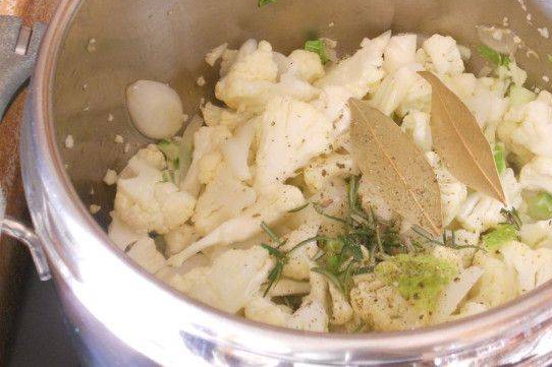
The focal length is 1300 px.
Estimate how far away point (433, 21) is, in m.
0.61
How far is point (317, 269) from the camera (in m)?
0.52
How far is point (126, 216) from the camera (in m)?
0.55
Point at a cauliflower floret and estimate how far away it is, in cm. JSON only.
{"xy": [246, 221], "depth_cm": 54.0}
